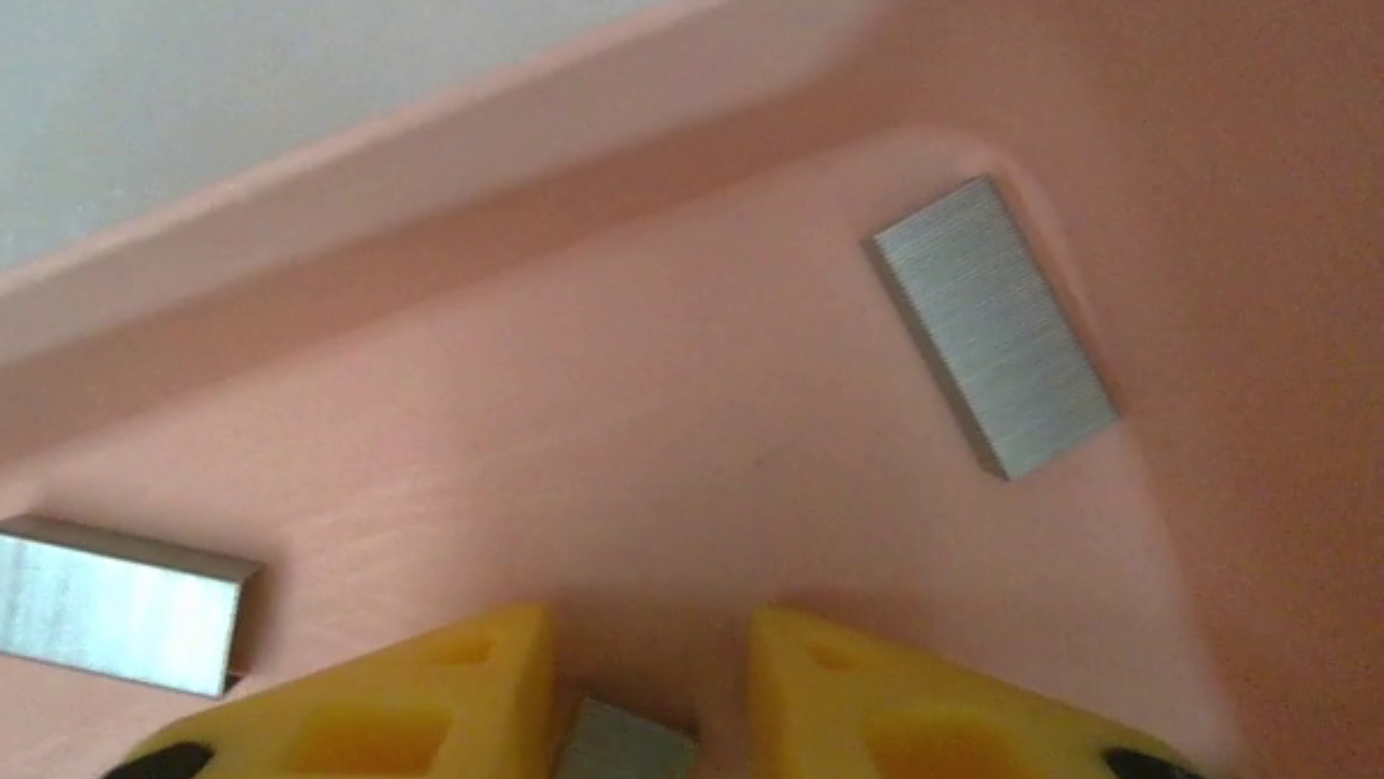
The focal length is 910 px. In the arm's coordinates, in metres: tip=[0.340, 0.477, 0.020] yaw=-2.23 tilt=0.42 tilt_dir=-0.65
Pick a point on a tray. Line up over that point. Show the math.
Tray: at (483, 184)
Where the gripper would land: (650, 648)
Error right in the picture ~ -0.011 m
Error up in the picture ~ 0.044 m
Picture right, in the arm's axes = (cos(yaw), sin(yaw)) = (cos(-2.23), sin(-2.23)) = (-0.612, -0.790)
Picture up, in the arm's axes = (-sin(yaw), cos(yaw)) = (0.790, -0.612)
Move = error right * picture right + error up * picture up = -0.011 * (-0.612, -0.790) + 0.044 * (0.790, -0.612) = (0.041, -0.018) m
New position = tip + move = (0.340, 0.477) + (0.041, -0.018) = (0.381, 0.459) m
Length of the move = sqrt(0.041**2 + (-0.018)**2) = 0.045 m
Lined up to begin with (within 0.02 m)? 0.045 >= 0.02, so no
